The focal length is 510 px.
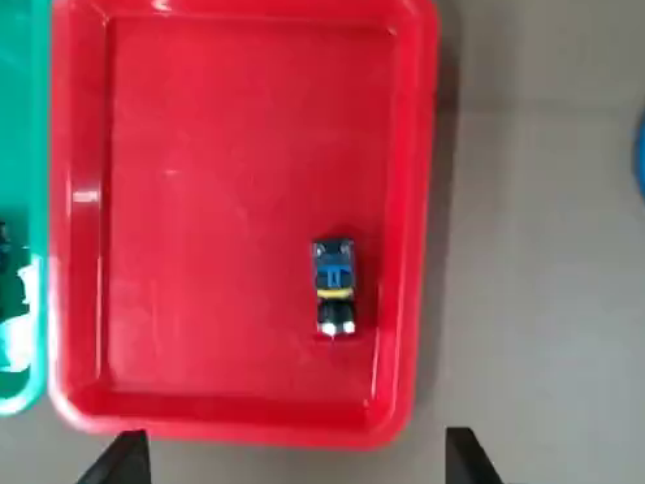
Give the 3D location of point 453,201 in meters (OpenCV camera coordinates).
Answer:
(0.098, -0.031, 0.379)

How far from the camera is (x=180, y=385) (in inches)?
15.39

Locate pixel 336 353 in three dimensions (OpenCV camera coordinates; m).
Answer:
(0.011, 0.086, 0.385)

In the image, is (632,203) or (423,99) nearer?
(423,99)

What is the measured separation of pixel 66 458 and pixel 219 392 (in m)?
0.137

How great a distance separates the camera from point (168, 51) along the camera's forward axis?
0.375 metres

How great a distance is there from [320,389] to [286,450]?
58mm

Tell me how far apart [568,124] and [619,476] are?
0.914 feet

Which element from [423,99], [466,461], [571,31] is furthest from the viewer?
[571,31]

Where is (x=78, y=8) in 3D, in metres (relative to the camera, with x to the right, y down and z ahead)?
(-0.166, -0.159, 0.348)

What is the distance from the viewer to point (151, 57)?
375 mm

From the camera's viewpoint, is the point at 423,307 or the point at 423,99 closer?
the point at 423,99

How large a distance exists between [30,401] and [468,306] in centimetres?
33.4

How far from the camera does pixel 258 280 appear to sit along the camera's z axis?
384 mm

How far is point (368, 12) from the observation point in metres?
0.350

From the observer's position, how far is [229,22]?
37.1 cm

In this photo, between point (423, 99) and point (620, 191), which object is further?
point (620, 191)

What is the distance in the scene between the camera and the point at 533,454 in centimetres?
38.8

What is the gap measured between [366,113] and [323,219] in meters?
0.084

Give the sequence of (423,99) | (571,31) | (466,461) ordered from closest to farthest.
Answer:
(466,461) → (423,99) → (571,31)

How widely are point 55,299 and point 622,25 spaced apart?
1.503ft

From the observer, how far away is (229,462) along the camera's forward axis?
396mm

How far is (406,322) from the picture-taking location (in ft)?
1.161
